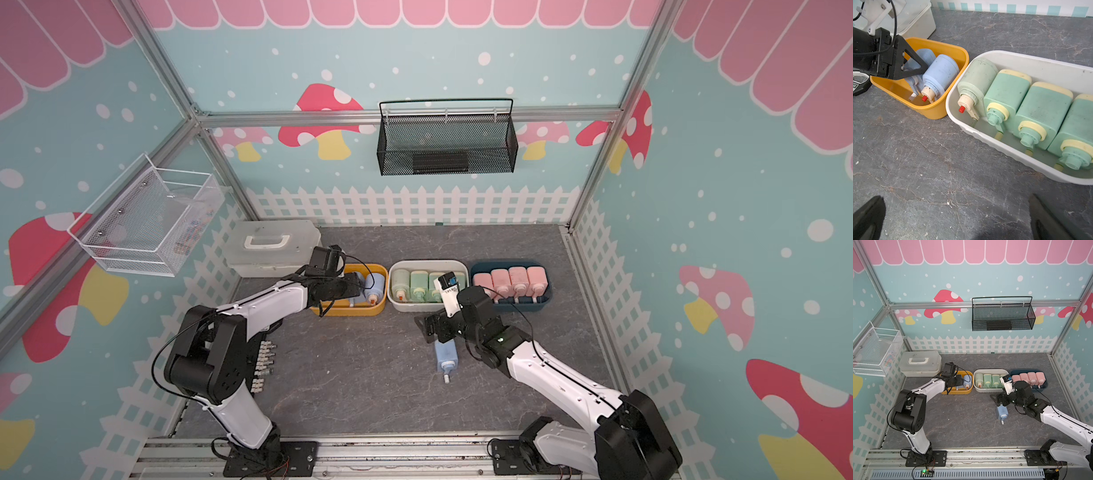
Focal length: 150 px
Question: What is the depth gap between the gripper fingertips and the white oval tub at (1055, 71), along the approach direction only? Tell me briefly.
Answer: Around 199 mm forward.

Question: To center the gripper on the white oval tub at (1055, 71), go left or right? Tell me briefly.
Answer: Right, as far as I can tell.

